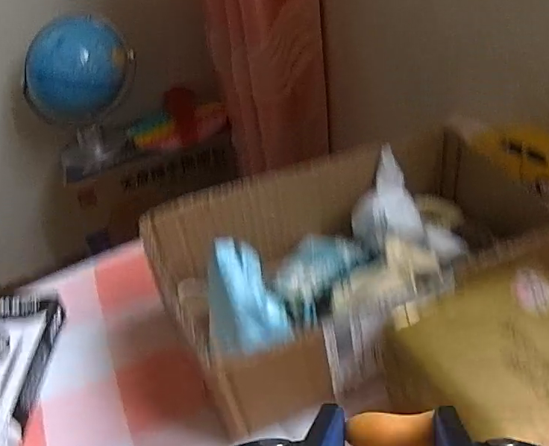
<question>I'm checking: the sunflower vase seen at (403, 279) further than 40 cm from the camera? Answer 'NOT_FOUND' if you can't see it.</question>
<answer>NOT_FOUND</answer>
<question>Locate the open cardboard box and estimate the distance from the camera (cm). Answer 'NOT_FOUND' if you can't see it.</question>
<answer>(277, 375), 26.0 cm</answer>
